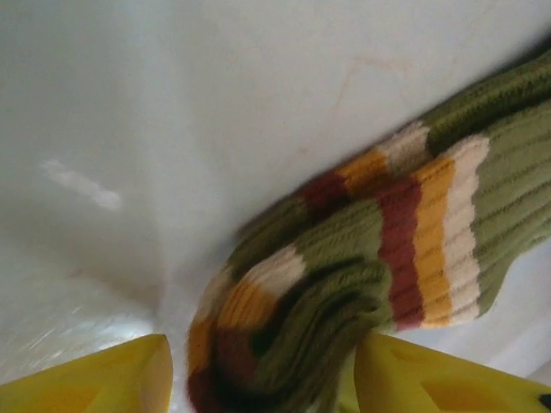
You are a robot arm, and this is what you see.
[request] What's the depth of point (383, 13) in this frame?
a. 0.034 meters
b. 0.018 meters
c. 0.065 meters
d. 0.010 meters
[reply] c. 0.065 meters
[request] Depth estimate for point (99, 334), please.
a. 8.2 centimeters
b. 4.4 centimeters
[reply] a. 8.2 centimeters
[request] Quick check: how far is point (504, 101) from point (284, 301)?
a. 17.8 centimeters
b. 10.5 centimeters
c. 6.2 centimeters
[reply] c. 6.2 centimeters
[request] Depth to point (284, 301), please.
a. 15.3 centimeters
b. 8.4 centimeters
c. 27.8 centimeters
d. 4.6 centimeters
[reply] b. 8.4 centimeters
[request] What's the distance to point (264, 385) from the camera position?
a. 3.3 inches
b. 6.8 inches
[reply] a. 3.3 inches
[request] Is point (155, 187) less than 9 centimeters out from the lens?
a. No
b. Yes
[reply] b. Yes
